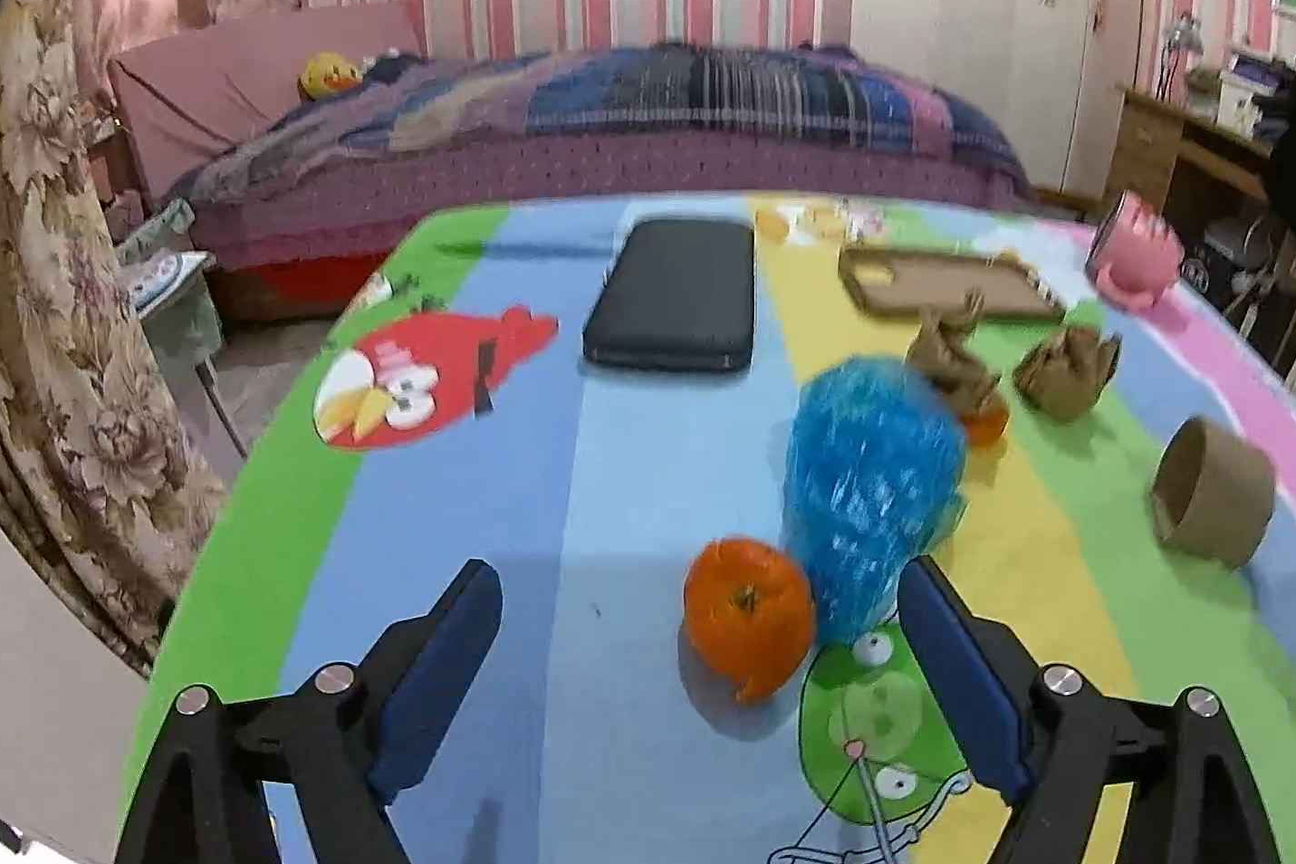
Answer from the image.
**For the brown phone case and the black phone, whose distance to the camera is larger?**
The more distant is the brown phone case.

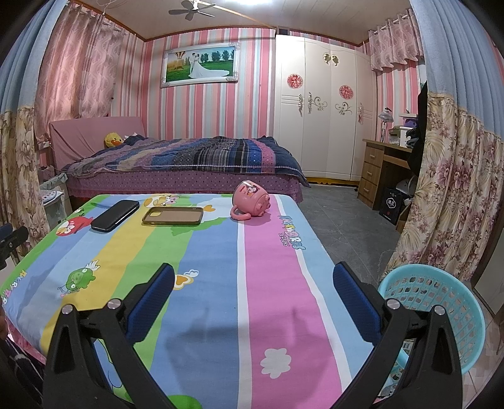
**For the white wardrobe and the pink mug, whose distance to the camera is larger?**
The more distant is the white wardrobe.

